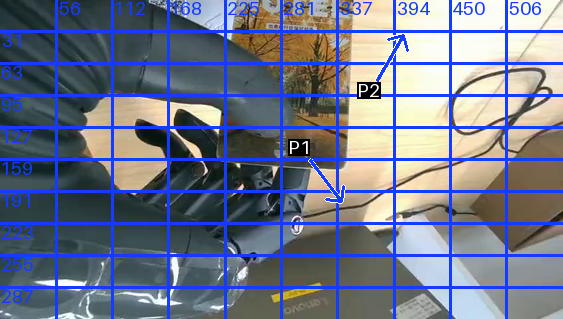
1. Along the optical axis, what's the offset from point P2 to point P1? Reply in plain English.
Roughly 19.4 cm farther from the camera.
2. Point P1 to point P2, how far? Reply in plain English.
Best guess: 26.7 cm.
